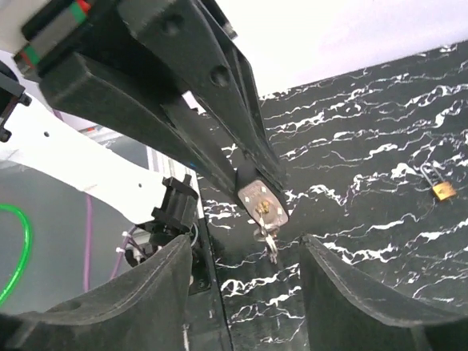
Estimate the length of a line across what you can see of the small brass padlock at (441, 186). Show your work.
True size: about 6.5 cm
Endpoints: (429, 166), (448, 198)
Size in the image = sqrt((448 - 429)^2 + (198 - 166)^2) = 37 px
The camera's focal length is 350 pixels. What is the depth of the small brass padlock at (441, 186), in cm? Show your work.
Depth = focal length * true size / size in the image = 350 * 6.5 / 37 = 61.5 cm
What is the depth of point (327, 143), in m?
0.655
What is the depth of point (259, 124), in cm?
19.7
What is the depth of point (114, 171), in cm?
42.2
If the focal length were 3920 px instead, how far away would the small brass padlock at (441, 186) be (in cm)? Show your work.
Depth = focal length * true size / size in the image = 3920 * 6.5 / 37 = 688.6 cm
